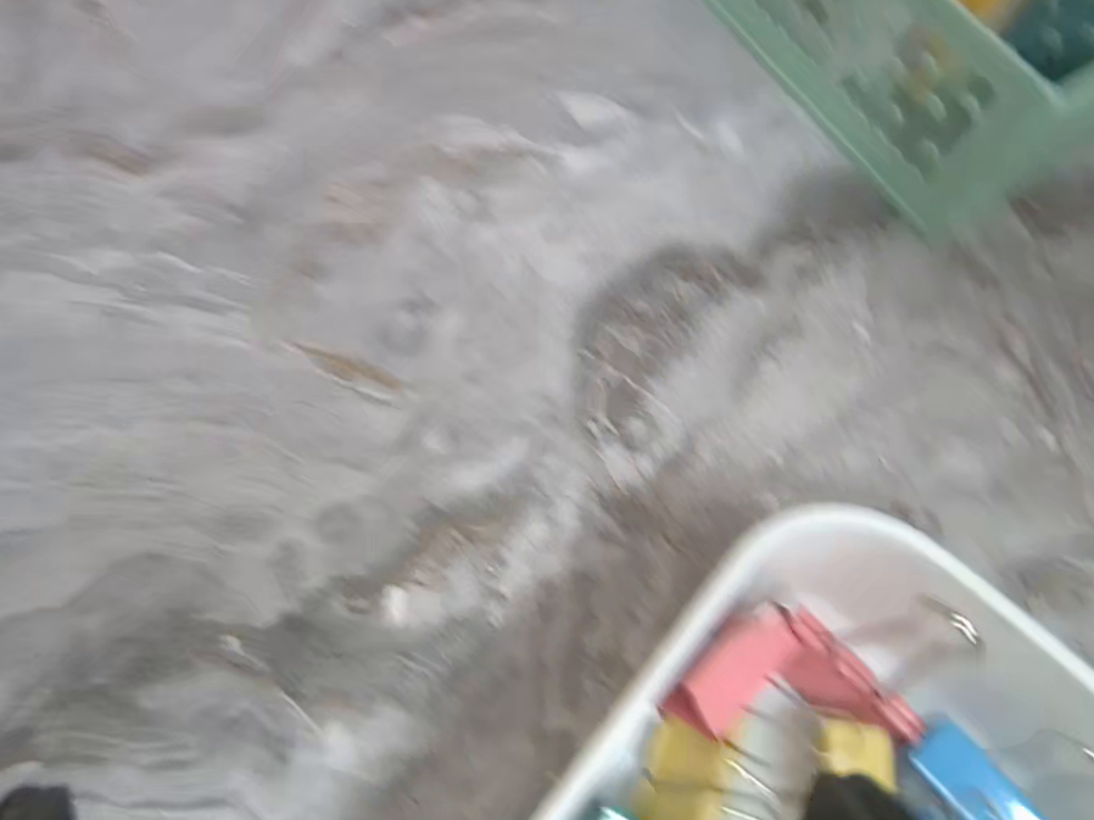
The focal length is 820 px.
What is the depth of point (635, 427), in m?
0.345
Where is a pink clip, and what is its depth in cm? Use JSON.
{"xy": [755, 646], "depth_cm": 28.6}
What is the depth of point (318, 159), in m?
0.396
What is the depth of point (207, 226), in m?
0.377
